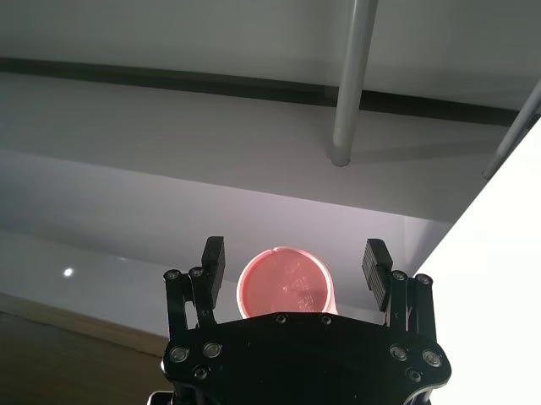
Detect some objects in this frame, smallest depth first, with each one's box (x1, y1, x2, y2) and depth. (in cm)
- gray metal pole: [330, 0, 377, 166], 57.7 cm
- gray metal pole: [483, 80, 541, 180], 66.3 cm

